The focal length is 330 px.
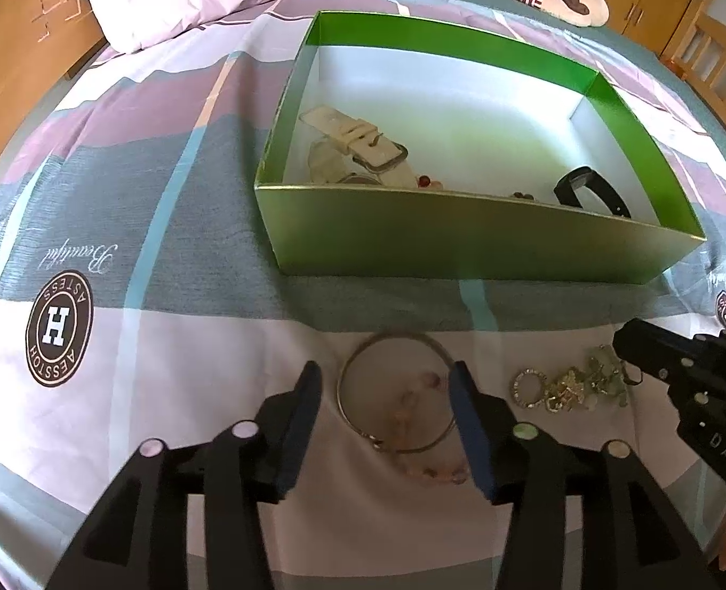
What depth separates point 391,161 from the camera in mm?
140

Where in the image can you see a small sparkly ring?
(527, 389)

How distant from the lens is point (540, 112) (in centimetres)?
26.2

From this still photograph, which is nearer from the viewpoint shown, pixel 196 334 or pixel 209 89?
pixel 196 334

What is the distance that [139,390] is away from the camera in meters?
0.143

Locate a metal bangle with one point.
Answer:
(395, 394)

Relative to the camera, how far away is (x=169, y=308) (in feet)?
0.533

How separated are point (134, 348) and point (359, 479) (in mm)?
139

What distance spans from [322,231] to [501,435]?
0.340 feet

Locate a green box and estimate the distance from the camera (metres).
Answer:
(468, 244), 0.146 metres

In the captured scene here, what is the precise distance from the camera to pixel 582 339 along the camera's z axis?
0.558 feet

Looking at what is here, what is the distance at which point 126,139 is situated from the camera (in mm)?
215

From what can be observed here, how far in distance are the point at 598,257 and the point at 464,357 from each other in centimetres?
10.0

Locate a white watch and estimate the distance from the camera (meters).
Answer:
(361, 143), 0.140 meters

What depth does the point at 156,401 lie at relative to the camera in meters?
0.142

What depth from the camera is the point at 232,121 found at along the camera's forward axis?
0.217 m

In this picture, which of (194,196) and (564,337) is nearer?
(564,337)

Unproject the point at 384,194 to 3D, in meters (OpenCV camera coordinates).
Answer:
(0.008, -0.036, 0.115)

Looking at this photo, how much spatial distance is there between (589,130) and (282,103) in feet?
0.971

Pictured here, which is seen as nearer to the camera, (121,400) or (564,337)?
(121,400)

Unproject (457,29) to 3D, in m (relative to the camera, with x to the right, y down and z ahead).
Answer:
(0.075, -0.220, 0.197)
